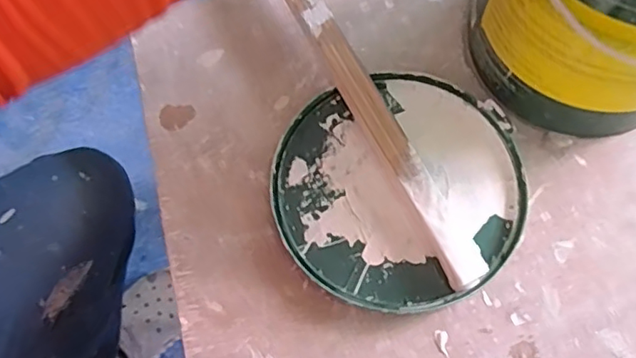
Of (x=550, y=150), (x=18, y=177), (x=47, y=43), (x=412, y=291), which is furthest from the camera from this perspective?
(x=18, y=177)

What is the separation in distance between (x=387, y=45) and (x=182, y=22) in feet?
0.535

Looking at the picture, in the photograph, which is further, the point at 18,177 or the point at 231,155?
the point at 18,177

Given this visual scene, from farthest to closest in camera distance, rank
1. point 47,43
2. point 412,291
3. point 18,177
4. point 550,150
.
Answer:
point 18,177 > point 550,150 > point 412,291 > point 47,43

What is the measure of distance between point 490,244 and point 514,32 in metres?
0.137

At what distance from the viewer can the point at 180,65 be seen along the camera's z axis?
1.434 feet

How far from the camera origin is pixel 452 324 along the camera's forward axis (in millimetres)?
370

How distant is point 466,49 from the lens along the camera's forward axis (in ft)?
1.403

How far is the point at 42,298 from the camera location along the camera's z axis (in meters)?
0.443

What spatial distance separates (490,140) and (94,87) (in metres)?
0.794

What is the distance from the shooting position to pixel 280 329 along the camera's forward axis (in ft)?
1.222

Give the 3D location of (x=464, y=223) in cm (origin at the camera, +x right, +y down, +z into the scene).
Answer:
(9.8, 3.0, 38.2)

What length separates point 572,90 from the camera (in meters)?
0.359

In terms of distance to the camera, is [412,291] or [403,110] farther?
[403,110]

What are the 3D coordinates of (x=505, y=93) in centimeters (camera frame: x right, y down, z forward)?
(13.5, -6.2, 40.7)

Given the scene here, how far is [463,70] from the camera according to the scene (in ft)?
1.414

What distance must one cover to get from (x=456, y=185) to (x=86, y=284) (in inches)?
12.19

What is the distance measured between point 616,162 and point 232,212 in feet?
0.897

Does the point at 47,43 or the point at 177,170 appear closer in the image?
the point at 47,43

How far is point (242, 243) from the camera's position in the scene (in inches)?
15.42

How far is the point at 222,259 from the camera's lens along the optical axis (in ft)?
1.275

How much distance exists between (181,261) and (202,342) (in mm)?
57

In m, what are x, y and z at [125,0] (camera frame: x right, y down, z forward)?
(-0.095, -0.088, 0.282)
